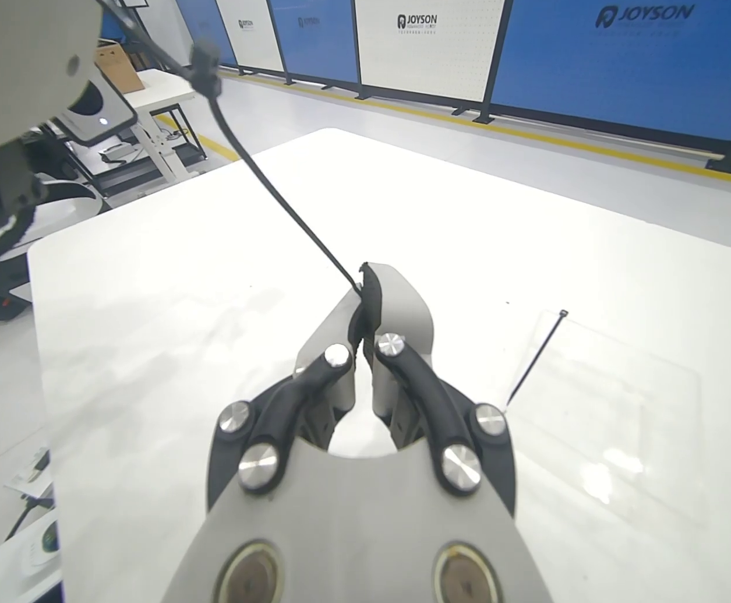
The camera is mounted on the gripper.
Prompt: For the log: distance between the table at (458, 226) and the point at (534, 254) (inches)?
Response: 3.7 in.

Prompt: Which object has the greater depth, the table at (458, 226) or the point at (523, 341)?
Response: The table at (458, 226).

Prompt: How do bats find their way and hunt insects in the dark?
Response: Many bats use echolocation, making sounds and listening for the echoes.

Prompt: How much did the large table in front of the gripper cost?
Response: Can't tell from the photo

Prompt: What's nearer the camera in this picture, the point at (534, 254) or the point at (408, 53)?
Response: The point at (534, 254).

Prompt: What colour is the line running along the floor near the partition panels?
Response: Yellow

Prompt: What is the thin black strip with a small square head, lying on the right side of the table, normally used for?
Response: Fastening or bundling things together

